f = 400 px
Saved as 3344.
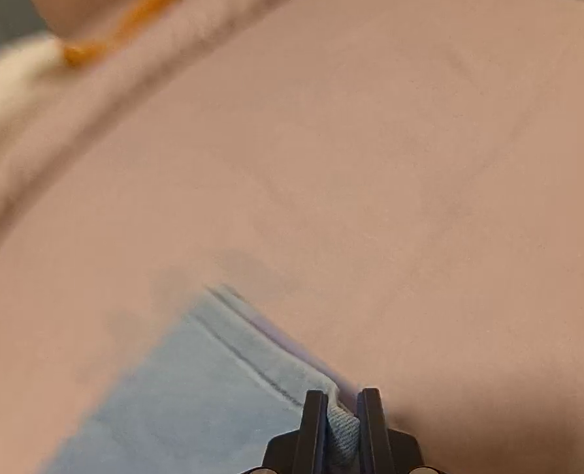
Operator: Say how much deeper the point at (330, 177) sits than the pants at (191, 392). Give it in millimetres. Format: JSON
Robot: {"result_mm": 64}
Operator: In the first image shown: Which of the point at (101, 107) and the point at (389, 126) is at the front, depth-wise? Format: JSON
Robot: {"result": "point at (389, 126)"}
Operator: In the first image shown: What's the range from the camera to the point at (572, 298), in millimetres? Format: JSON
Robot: {"result_mm": 141}
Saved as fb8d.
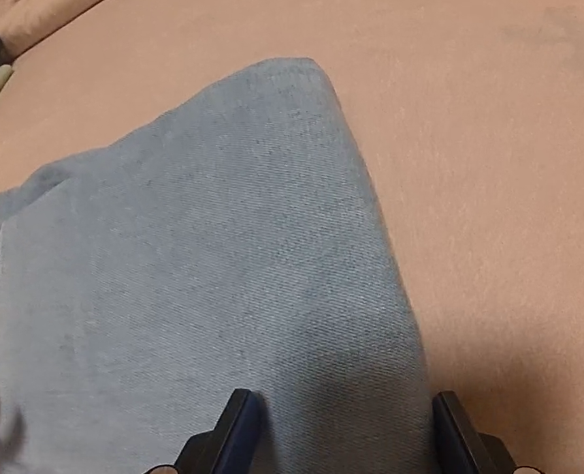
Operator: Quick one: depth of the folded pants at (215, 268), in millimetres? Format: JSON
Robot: {"result_mm": 139}
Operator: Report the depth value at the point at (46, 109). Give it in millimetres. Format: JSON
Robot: {"result_mm": 326}
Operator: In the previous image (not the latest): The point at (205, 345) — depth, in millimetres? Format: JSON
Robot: {"result_mm": 202}
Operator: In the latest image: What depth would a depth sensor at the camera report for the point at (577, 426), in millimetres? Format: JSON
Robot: {"result_mm": 87}
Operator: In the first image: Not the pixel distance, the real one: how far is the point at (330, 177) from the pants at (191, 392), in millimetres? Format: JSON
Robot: {"result_mm": 149}
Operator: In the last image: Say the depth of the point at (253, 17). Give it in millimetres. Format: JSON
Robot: {"result_mm": 270}
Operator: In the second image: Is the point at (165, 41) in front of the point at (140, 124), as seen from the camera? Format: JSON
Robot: {"result": false}
